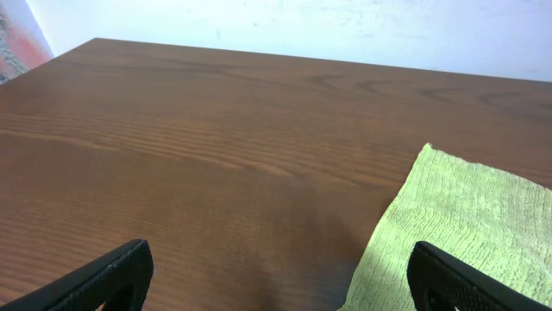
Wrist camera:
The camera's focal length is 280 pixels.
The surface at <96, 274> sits 0.069 m from the camera.
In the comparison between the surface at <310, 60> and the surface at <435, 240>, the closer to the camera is the surface at <435, 240>.
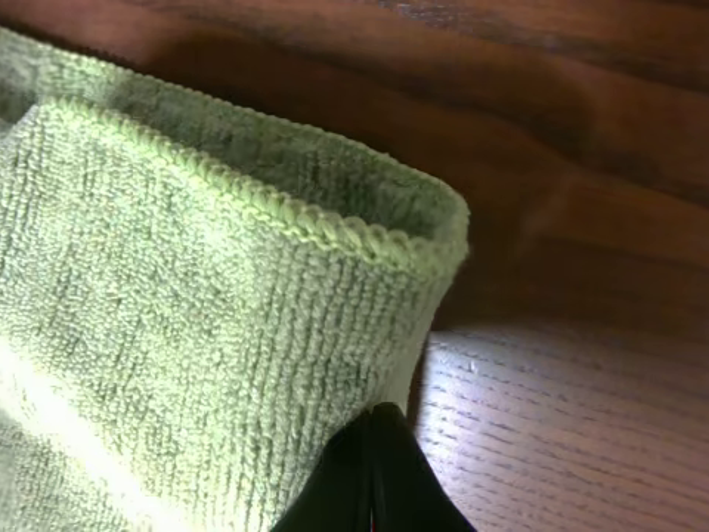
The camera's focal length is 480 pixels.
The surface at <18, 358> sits 0.119 m from the camera.
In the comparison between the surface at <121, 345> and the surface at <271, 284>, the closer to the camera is the surface at <271, 284>.
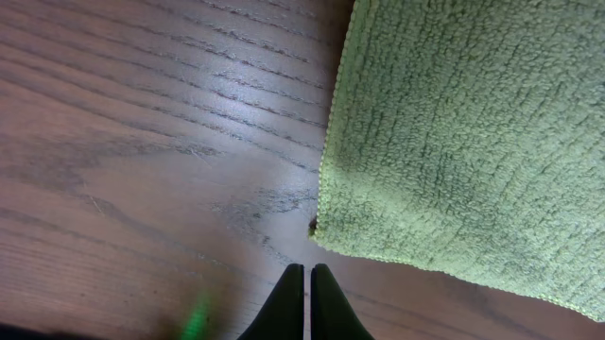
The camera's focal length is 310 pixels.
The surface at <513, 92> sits 0.094 m from the camera.
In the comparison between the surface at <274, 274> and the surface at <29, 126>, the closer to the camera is the surface at <29, 126>.
